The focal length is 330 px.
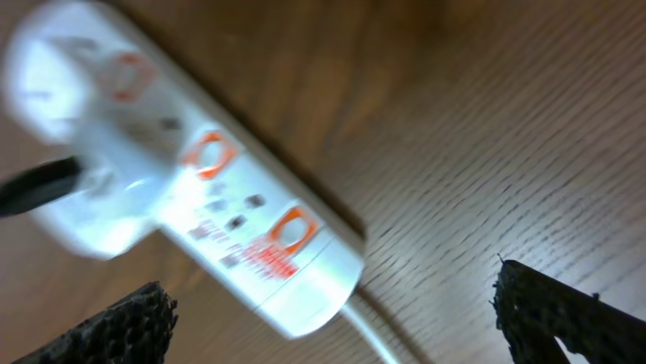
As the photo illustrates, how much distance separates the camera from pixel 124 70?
0.15 meters

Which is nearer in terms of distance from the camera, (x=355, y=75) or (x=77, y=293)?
(x=355, y=75)

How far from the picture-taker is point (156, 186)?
137mm

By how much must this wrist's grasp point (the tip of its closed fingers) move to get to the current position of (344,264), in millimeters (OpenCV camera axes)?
(12, 6, 64)

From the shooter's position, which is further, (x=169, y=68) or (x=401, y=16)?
(x=169, y=68)

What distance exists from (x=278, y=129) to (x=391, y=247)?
0.09m

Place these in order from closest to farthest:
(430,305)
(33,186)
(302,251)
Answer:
(33,186)
(302,251)
(430,305)

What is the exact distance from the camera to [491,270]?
0.17m

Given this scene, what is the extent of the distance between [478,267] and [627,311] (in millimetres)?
69

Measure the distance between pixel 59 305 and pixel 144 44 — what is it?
0.24 meters

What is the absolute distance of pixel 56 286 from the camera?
0.864 ft

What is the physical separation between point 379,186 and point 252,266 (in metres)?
0.08

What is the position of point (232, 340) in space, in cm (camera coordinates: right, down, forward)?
(-6.2, 11.4, 23.3)

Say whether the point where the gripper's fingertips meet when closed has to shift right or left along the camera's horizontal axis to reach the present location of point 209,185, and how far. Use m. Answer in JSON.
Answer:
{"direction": "left", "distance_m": 0.054}

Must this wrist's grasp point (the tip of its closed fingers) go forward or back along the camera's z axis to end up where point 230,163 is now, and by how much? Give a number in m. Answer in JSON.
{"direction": "forward", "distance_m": 0.062}

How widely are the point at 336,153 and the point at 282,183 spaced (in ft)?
0.10

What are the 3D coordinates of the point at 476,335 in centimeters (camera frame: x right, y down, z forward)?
(8.8, 8.6, 18.1)

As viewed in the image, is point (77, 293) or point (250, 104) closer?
point (250, 104)

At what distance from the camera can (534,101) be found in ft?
0.44

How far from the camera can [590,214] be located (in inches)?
5.71

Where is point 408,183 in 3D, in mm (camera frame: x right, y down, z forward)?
(44, 1, 161)

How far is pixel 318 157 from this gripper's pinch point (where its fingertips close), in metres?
0.09

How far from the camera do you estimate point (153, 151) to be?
135 mm

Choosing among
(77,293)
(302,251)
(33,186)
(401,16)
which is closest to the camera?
(33,186)

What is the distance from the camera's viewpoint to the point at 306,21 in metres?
0.15

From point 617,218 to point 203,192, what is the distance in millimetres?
190

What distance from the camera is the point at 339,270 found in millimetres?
158
